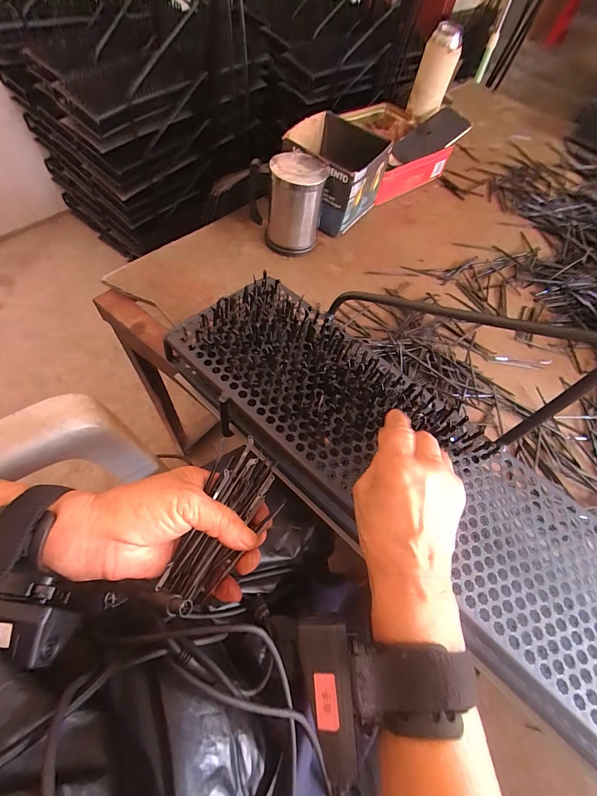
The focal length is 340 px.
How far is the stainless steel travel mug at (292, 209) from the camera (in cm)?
51.4
